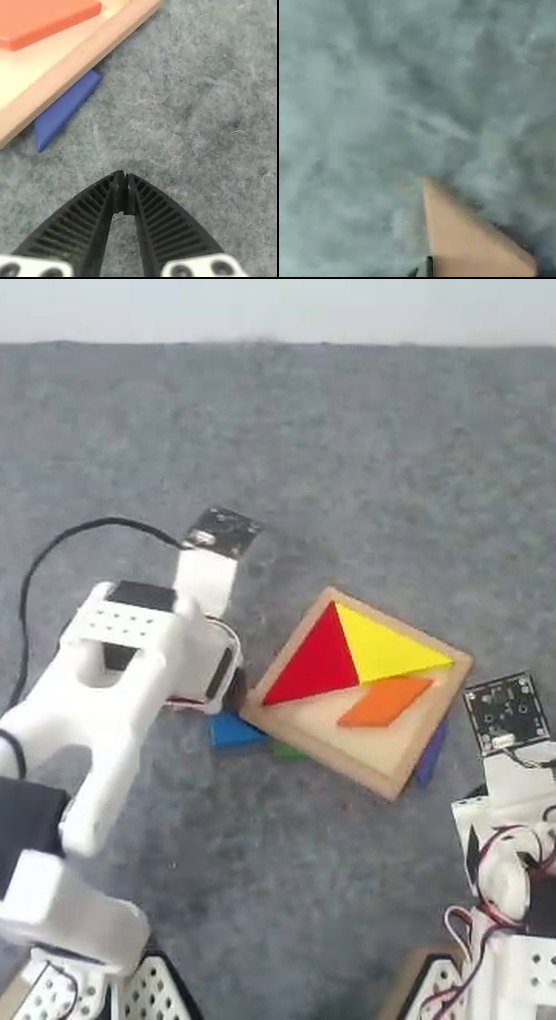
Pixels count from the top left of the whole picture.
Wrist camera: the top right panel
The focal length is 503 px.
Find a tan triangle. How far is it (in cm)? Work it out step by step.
Location: (471, 273)
Opposite edges: (435, 267), (530, 257)
Span in pixels = sqrt((530 - 435)**2 + (267 - 257)**2) = 96 px
Physical span ~ 2.3 cm
Distance = focal length * physical span / span in pixels = 503 * 2.3 / 96 = 12.1 cm
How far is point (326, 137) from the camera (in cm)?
12.0
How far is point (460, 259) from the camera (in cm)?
12.2
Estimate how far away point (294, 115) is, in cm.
11.8
